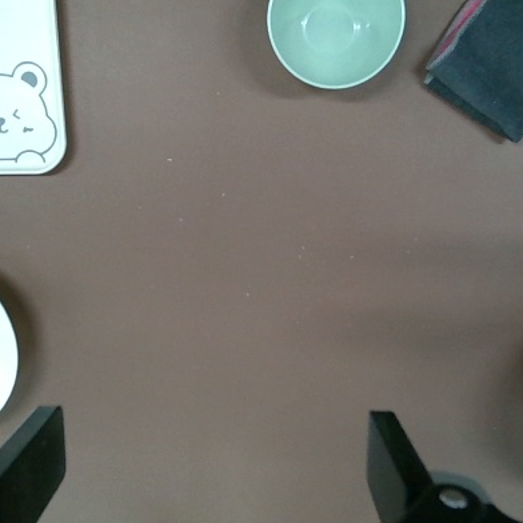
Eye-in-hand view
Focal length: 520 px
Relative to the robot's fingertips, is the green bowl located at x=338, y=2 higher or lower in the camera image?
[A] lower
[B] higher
B
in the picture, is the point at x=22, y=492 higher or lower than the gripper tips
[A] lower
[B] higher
A
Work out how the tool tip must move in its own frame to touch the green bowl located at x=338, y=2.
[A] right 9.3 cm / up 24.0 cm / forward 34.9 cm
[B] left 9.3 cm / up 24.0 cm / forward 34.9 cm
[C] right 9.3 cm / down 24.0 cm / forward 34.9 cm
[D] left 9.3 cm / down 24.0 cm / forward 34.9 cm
A
